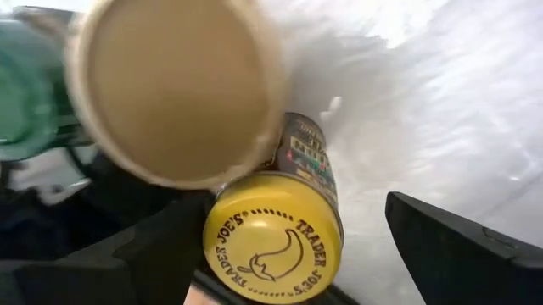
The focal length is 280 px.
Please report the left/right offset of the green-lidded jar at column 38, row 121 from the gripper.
Left by 8.5 cm.
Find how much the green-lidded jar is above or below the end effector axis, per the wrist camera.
Up by 3.6 cm.
